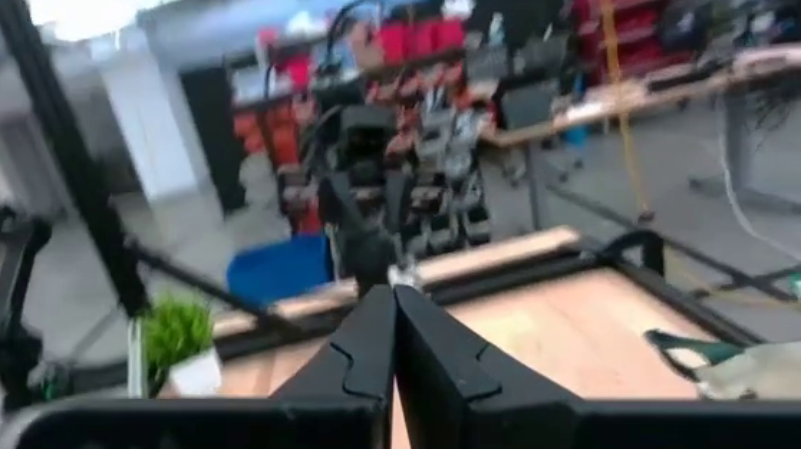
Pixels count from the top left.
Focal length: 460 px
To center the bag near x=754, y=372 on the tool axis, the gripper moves 26.2cm to the right and 14.4cm down.
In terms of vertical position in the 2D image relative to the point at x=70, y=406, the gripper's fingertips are further up.
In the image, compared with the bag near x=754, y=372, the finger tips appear higher.
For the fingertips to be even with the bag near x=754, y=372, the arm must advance 15.2cm.
